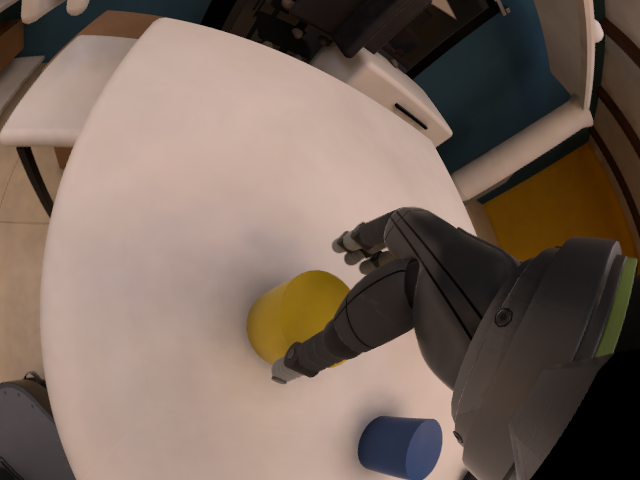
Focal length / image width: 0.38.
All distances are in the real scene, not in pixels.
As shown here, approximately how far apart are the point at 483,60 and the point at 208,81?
7.513 ft

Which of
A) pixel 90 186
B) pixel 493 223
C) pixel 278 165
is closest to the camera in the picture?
pixel 90 186

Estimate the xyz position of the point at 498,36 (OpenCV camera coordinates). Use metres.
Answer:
(1.422, -1.621, 1.093)

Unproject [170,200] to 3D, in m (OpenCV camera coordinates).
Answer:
(-0.128, -0.034, 0.182)

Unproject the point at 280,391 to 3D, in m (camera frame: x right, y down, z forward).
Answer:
(-0.032, 0.124, 0.173)

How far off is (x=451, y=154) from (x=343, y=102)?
2.90 metres

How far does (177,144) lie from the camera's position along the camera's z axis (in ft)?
0.67

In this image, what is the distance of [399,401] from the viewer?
24.0 centimetres

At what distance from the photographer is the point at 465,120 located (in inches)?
83.28

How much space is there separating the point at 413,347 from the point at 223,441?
25.6cm

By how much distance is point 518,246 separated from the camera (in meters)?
4.18

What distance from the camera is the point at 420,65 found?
1219mm

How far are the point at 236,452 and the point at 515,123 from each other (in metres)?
3.67

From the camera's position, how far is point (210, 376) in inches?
5.82

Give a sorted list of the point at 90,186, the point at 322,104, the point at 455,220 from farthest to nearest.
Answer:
1. the point at 455,220
2. the point at 322,104
3. the point at 90,186

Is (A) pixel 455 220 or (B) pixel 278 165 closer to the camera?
(B) pixel 278 165

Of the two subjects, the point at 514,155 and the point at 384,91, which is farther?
the point at 514,155

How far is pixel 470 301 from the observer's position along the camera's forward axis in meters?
0.05

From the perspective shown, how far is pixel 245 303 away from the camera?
0.19 meters

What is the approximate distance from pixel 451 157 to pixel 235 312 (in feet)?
11.07

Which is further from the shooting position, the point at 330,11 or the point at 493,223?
the point at 493,223

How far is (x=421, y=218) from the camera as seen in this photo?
92 millimetres

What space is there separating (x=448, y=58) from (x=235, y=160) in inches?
81.36
